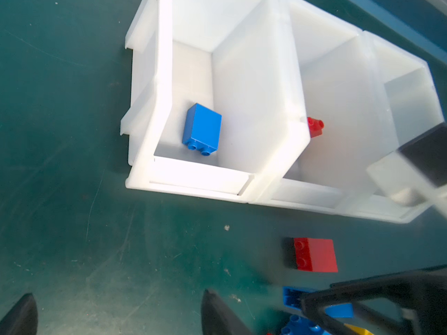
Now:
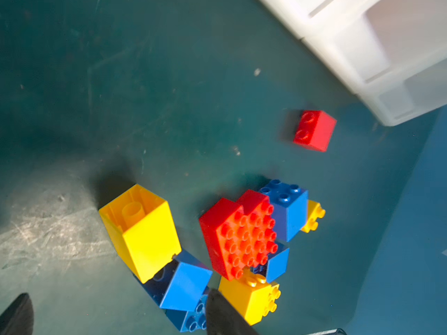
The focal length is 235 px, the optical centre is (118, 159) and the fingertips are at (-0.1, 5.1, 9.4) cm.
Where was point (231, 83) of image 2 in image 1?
[205, 244]
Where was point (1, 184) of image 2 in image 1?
out of view
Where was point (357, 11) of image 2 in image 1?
[273, 183]
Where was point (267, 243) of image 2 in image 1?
out of view
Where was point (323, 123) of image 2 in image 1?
[316, 247]
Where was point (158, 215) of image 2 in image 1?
out of view
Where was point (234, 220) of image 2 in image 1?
out of view
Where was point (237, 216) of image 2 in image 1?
out of view
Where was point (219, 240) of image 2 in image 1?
out of view
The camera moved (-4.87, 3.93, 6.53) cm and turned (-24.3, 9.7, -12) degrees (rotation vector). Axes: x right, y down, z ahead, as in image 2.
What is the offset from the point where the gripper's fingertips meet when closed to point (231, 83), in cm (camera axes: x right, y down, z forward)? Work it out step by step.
In image 1: (205, 244)
Lens distortion: small
Without the rotation = (205, 244) rotated by (24.3, -9.7, 12) degrees = (150, 150)
Shift in x = 150 − 231 = -81 px
Pixels from centre = 150 − 118 = 32 px
Depth = (focal length × move right − pixels from centre × move ahead) ÷ shift = (235 × (-4.87) − 32 × 6.53) ÷ (-81) = (-1144.45 − 208.96) ÷ (-81) = -1353.41 ÷ (-81) = 16.7 cm
Right of the camera ≈ 8.0 cm
Down from the camera ≈ -5.1 cm
Offset = (right, down, depth) − fingertips = (8.0, -5.1, 16.7) − (-0.1, 5.1, 9.4) = (8.1, -10.2, 7.3) cm
Between the fingers? no
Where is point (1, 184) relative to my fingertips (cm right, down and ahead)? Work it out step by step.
In image 1: out of view, so can't triangulate
Depth by eye ≈ 11.7 cm
Right of the camera = (x − centre x) × depth ÷ focal length = (1 − 118) × 11.7 ÷ 235 = -5.8 cm
Down from the camera = (y − centre y) × depth ÷ focal length = (184 − 159) × 11.7 ÷ 235 = 1.2 cm
Offset = (right, down, depth) − fingertips = (-5.8, 1.2, 11.7) − (-0.1, 5.1, 9.4) = (-5.7, -3.9, 2.3) cm
Between the fingers? no
